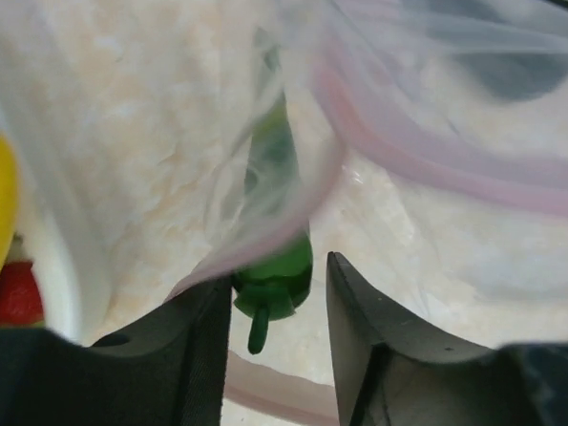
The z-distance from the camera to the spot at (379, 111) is 35.0 cm.
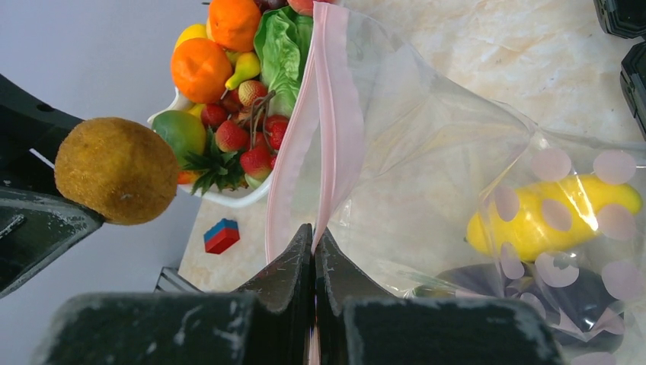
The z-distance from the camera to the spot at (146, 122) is 67.6 cm.
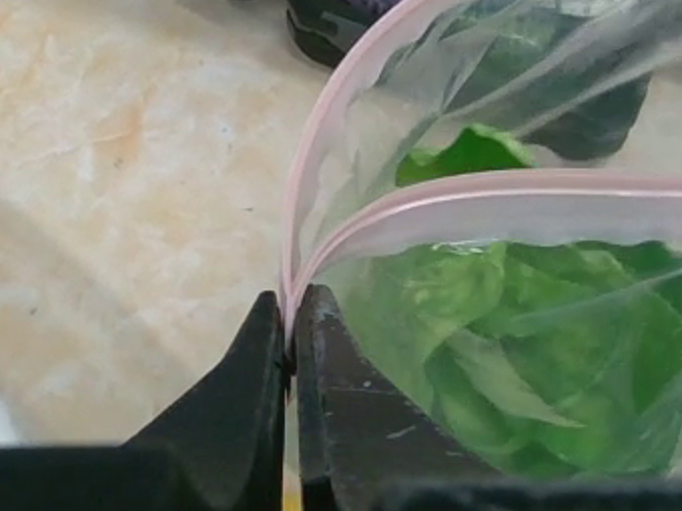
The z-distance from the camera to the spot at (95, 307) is 46.0 cm.
